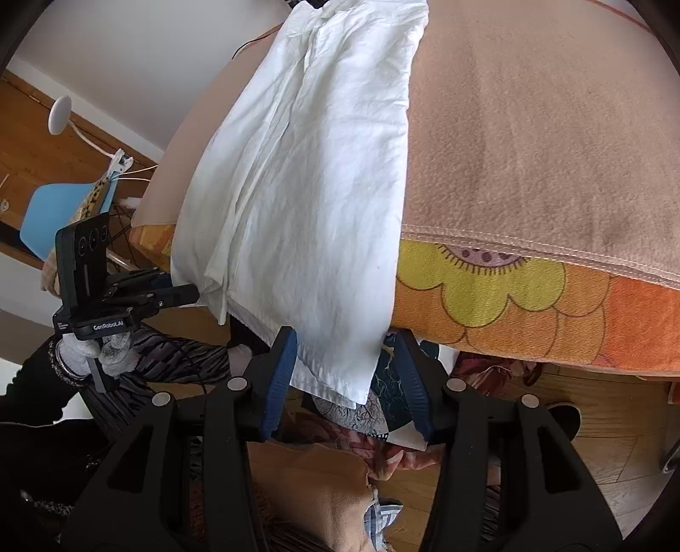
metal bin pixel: Not in view.
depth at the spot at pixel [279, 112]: 19 cm.
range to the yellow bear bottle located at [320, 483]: No yellow bear bottle visible.
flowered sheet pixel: [531, 306]
